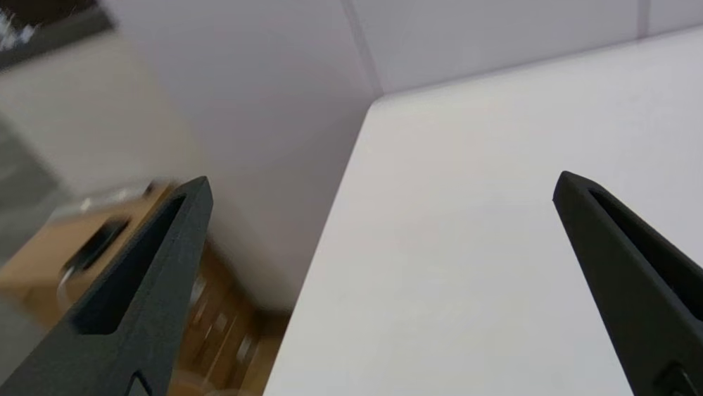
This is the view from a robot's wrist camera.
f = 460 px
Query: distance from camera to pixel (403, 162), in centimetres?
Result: about 60.9 centimetres
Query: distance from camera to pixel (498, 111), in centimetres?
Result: about 62.4 centimetres
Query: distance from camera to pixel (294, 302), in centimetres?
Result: about 135.7 centimetres
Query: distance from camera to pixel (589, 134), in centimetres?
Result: about 52.4 centimetres
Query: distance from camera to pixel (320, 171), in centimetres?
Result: about 93.3 centimetres
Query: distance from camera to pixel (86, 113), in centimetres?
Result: about 103.8 centimetres
